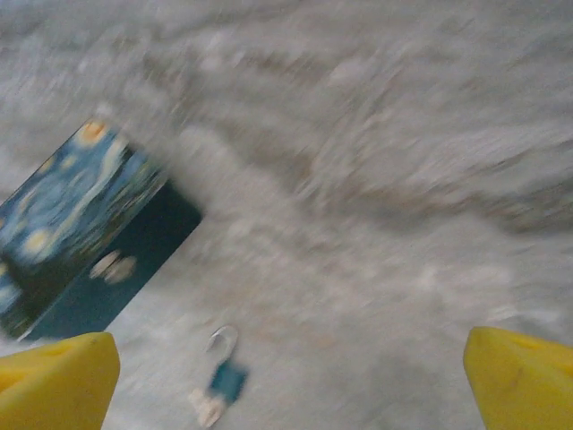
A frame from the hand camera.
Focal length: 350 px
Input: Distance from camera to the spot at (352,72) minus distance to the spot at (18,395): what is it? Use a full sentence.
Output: Along the optical axis, the spot at (352,72) lies beyond the spot at (18,395) by 30.6 cm.
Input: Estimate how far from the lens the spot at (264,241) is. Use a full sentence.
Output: The distance between the lens and the spot at (264,241) is 31.8 cm.
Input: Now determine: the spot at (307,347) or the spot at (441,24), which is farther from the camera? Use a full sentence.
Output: Of the spot at (307,347) and the spot at (441,24), the more distant from the viewpoint is the spot at (441,24).
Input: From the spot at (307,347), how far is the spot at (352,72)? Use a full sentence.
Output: As the crow flies, the spot at (307,347) to the spot at (352,72) is 27.7 cm.
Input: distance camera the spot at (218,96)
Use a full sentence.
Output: Along the camera's viewing axis, the spot at (218,96) is 39.1 cm out.
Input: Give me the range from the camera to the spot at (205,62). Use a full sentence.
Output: From the viewpoint of this photo, the spot at (205,62) is 41.8 cm away.
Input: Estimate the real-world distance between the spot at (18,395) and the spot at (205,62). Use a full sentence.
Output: The distance of the spot at (18,395) from the spot at (205,62) is about 41.8 cm.
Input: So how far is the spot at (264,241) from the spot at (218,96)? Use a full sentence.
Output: The straight-line distance between the spot at (264,241) and the spot at (218,96) is 18.2 cm.
